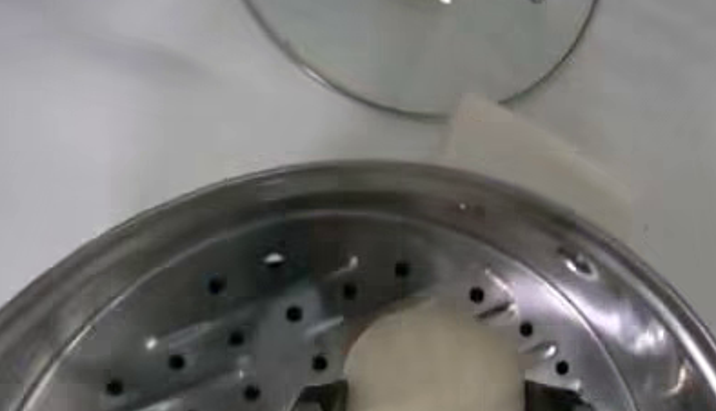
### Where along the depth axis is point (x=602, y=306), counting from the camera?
249 millimeters

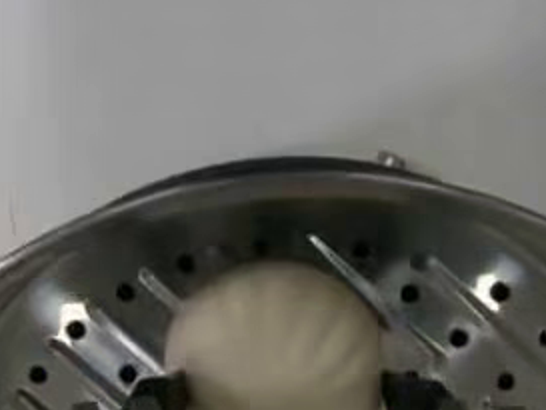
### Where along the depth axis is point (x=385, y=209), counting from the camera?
229 millimeters

